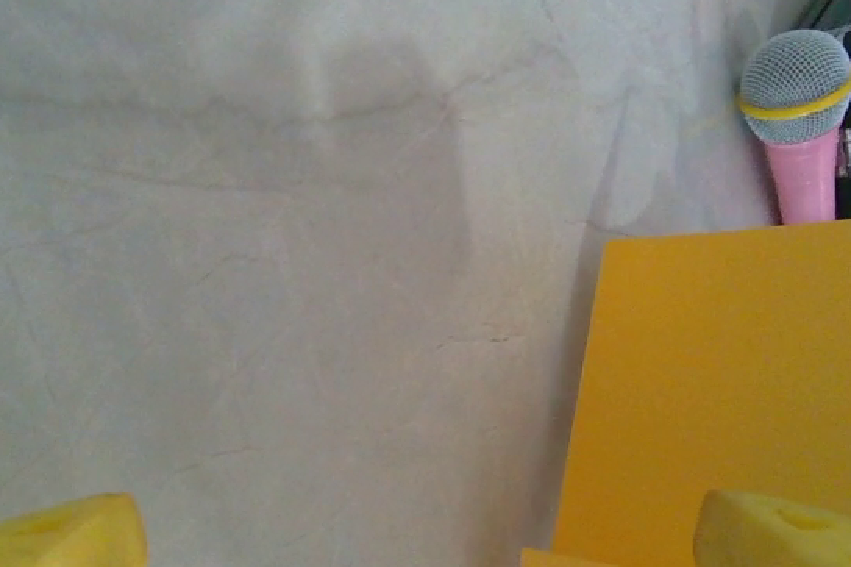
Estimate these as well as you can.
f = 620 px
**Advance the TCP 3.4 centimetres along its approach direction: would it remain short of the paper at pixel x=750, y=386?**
Yes

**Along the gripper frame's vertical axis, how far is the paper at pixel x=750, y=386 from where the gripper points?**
2.4 centimetres down

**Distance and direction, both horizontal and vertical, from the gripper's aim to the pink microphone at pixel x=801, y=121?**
19.6 centimetres right, 1.7 centimetres up

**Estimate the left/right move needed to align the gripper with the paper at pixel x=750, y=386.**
9.3 centimetres right

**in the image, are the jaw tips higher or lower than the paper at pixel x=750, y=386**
Lower

